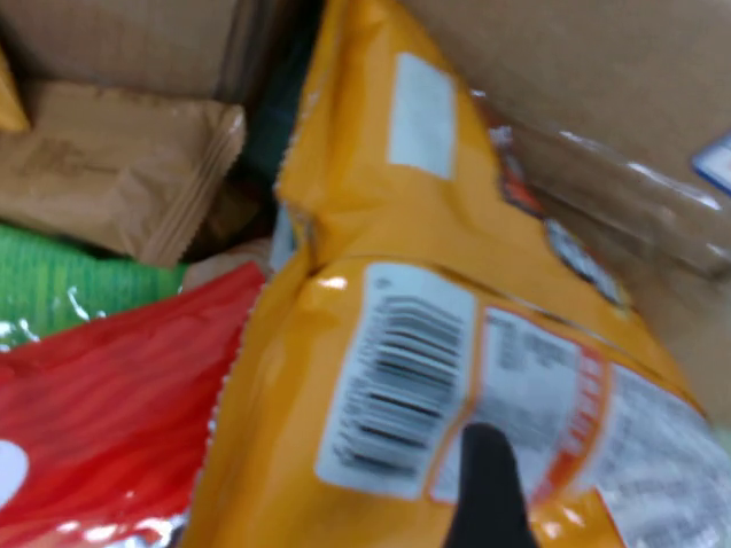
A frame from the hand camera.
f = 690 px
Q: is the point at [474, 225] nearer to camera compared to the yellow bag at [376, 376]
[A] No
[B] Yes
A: [A] No
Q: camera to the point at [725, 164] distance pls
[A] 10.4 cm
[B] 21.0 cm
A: [B] 21.0 cm
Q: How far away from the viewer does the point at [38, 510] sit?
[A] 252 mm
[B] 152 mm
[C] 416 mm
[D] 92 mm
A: [B] 152 mm
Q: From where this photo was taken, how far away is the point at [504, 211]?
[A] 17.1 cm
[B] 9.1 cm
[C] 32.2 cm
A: [A] 17.1 cm
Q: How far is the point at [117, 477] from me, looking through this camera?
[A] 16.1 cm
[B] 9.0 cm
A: [A] 16.1 cm
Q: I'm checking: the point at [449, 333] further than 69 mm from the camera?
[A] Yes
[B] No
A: [A] Yes
